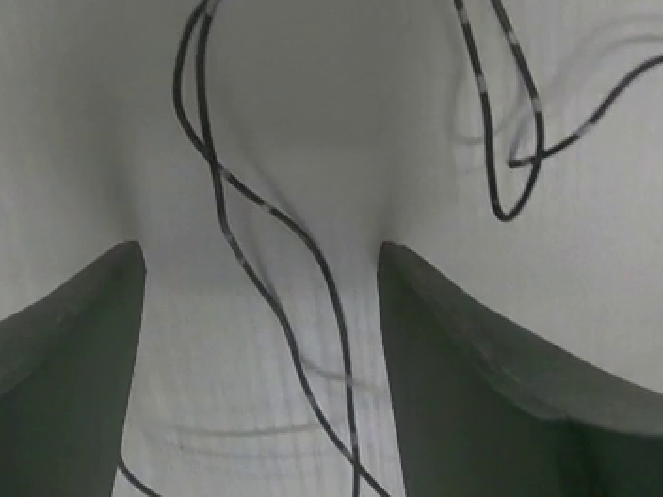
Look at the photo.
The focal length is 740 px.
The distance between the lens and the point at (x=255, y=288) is 6.8 in.
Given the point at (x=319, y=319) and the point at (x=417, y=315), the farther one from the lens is the point at (x=319, y=319).
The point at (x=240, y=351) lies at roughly 7.1 in from the camera.
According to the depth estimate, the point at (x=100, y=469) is 4.6 in from the camera.
